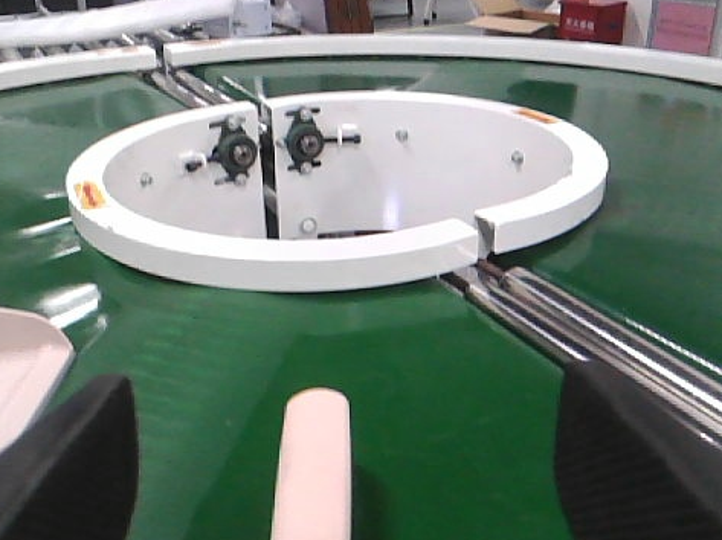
<question>What's the distance from my viewpoint to the surface at (38, 96)?</question>
<answer>Approximately 130 centimeters.</answer>
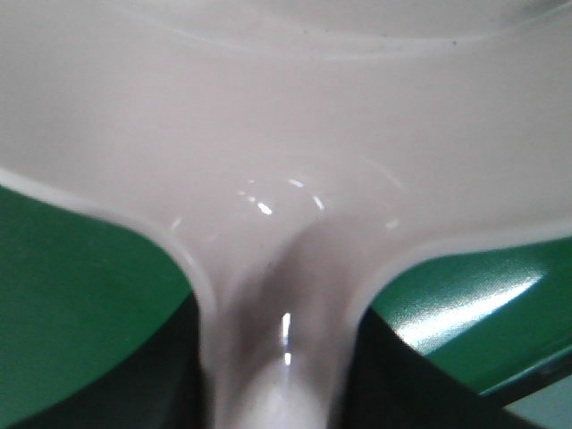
<question>What's the distance from my viewpoint to the surface at (190, 365)?</question>
<answer>Approximately 7 centimeters.</answer>
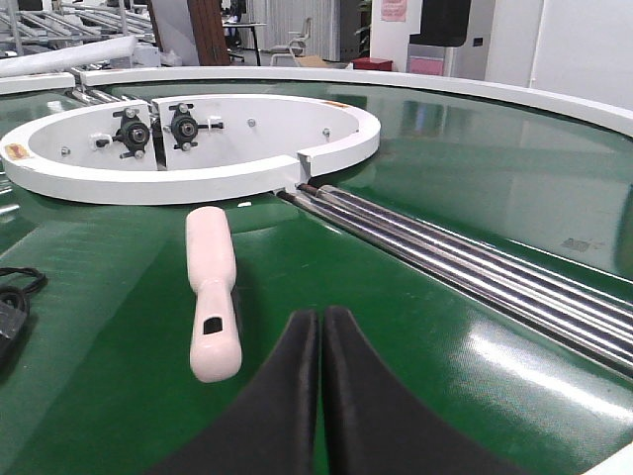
<question>What's the distance from my viewpoint to the surface at (537, 433)?</question>
<answer>Approximately 30 centimeters.</answer>
